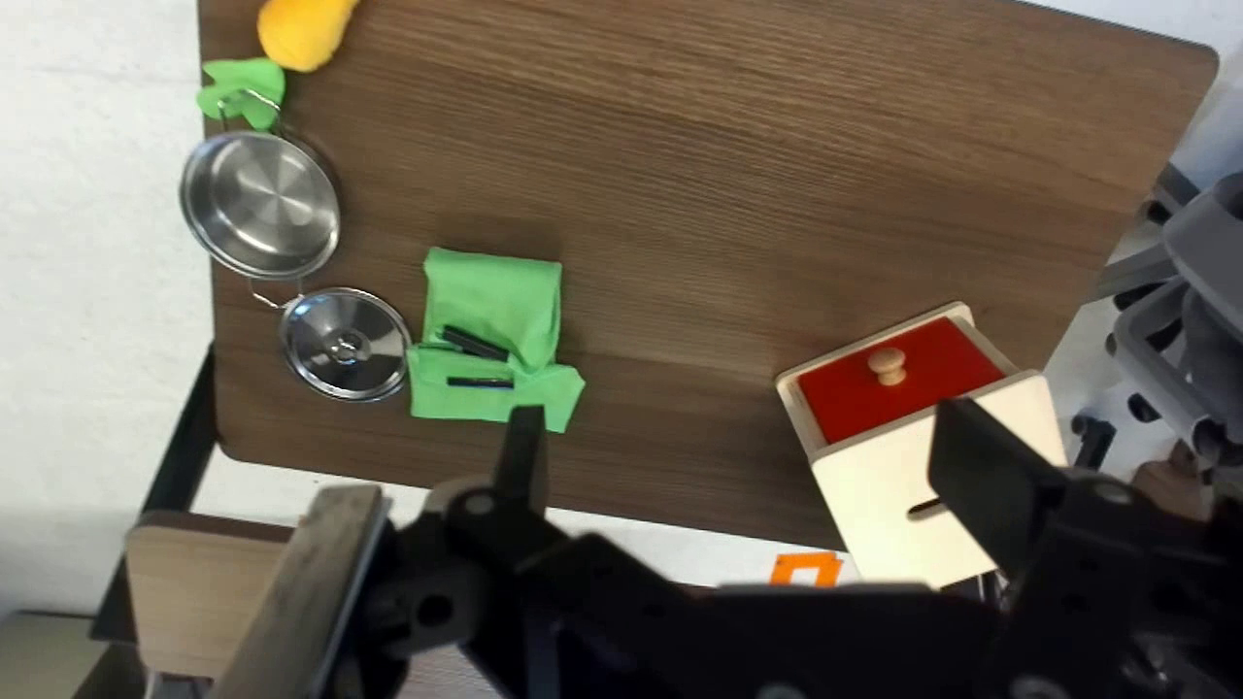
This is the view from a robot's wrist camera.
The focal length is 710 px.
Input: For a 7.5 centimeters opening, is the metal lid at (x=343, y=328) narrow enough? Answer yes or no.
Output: No.
